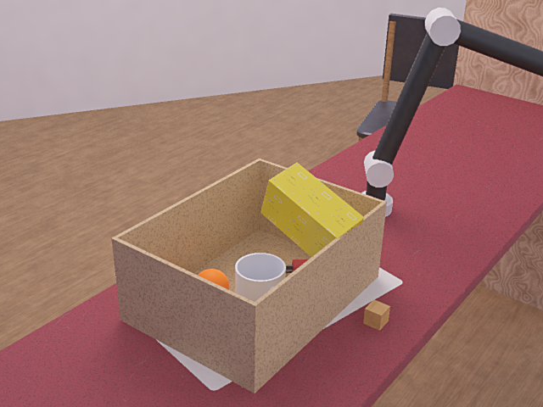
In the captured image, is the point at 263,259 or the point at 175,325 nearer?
the point at 175,325

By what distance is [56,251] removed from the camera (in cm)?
282.4

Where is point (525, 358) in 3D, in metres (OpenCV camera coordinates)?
(0.856, 0.522, 2.300)

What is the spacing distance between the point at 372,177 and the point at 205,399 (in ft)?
2.179

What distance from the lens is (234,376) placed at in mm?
1098

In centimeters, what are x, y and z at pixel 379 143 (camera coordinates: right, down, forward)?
(23.8, -13.2, 151.4)

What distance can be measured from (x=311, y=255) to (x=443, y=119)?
104.2 centimetres

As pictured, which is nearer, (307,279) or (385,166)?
(307,279)

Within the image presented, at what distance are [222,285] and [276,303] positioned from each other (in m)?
0.215

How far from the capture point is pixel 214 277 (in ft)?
4.068

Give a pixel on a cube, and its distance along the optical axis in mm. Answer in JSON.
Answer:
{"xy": [377, 315], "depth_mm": 1211}

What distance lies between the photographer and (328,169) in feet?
5.873

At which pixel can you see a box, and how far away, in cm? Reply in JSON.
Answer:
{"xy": [307, 209], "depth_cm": 119.6}

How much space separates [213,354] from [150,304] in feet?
0.460

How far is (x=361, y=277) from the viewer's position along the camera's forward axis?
1298mm

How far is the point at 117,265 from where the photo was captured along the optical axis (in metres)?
1.176

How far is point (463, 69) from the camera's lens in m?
2.374

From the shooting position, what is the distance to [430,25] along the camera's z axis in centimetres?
136.6
